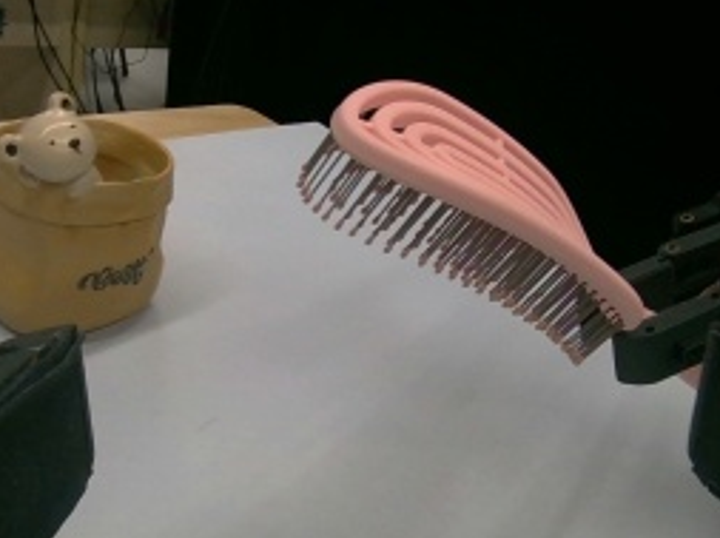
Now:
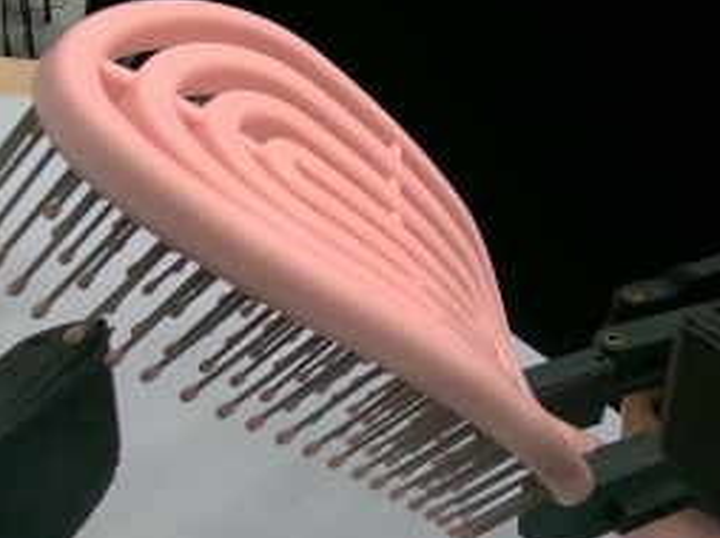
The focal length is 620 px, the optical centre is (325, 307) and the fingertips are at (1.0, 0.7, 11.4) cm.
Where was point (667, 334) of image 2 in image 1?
[715, 237]
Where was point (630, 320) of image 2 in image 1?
[684, 234]
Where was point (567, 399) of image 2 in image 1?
[641, 288]
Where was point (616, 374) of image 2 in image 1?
[676, 271]
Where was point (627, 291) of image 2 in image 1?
[682, 216]
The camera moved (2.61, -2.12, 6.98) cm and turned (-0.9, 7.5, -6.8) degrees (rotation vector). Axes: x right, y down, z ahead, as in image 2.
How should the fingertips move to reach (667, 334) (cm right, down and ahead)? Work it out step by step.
Same point in image 1: (715, 237)
Lens distortion: small
With the camera's turn undone = (715, 237) rotated by (0.9, -7.5, 6.8) degrees = (616, 271)
Disparity in y = 271 − 334 = -63 px
Pixels from centre = 271 − 307 = -36 px
Depth = (focal length × move down − pixels from centre × move ahead) ÷ disparity = (620 × (-2.12) − (-36) × 6.98) ÷ (-63) = (-1314.4 − (-251.28)) ÷ (-63) = -1063.12 ÷ (-63) = 16.9 cm
Right of the camera = (x − centre x) × depth ÷ focal length = (667 − 325) × 16.9 ÷ 620 = 9.3 cm
Down from the camera = (y − centre y) × depth ÷ focal length = (334 − 307) × 16.9 ÷ 620 = 0.7 cm
From the fingertips = (right, down, depth) − fingertips = (9.3, 0.7, 16.9) − (1.0, 0.7, 11.4) = (8.3, 0.0, 5.5) cm
Between the fingers? no
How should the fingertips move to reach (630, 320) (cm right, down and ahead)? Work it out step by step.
Same point in image 1: (684, 234)
Lens distortion: small
With the camera's turn undone = (684, 234) rotated by (0.9, -7.5, 6.8) degrees = (589, 265)
Disparity in y = 265 − 320 = -55 px
Pixels from centre = 265 − 307 = -42 px
Depth = (focal length × move down − pixels from centre × move ahead) ÷ disparity = (620 × (-2.12) − (-42) × 6.98) ÷ (-55) = (-1314.4 − (-293.16)) ÷ (-55) = -1021.24 ÷ (-55) = 18.6 cm
Right of the camera = (x − centre x) × depth ÷ focal length = (630 − 325) × 18.6 ÷ 620 = 9.2 cm
Down from the camera = (y − centre y) × depth ÷ focal length = (320 − 307) × 18.6 ÷ 620 = 0.4 cm
From the fingertips = (right, down, depth) − fingertips = (9.2, 0.4, 18.6) − (1.0, 0.7, 11.4) = (8.2, -0.3, 7.2) cm
Between the fingers? no
